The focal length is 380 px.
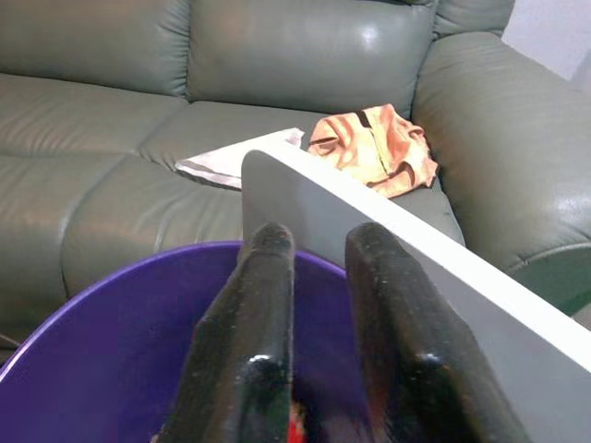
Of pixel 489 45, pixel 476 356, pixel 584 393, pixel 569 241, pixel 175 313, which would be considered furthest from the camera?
pixel 489 45

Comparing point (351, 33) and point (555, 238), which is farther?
point (351, 33)

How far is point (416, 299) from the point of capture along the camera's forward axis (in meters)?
0.063

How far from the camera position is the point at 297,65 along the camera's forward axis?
2.728 feet

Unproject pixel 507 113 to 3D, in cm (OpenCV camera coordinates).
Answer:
(34.0, -16.4, 58.8)

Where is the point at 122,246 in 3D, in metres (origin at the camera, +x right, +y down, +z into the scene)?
(-0.244, 0.044, 0.536)

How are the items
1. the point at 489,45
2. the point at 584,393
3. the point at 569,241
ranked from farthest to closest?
the point at 489,45 > the point at 569,241 > the point at 584,393

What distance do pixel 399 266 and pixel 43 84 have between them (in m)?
1.056

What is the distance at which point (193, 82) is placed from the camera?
889 mm

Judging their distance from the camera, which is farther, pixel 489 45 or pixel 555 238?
pixel 489 45

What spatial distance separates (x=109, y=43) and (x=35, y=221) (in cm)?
52.3

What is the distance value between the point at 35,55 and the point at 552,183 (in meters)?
1.094

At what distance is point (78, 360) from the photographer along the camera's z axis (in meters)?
0.281

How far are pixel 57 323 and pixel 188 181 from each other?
1.332ft

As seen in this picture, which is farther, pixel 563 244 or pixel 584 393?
pixel 563 244

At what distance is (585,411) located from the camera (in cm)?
20.4

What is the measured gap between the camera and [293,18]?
2.702ft

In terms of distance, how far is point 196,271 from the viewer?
315 millimetres

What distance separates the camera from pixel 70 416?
0.280 metres

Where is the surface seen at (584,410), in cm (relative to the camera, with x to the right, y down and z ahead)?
(16.0, 10.6, 20.4)

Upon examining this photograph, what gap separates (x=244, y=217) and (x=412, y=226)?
0.191 metres

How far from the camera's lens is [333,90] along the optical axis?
2.772ft

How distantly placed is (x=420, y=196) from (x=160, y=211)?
41.1 centimetres
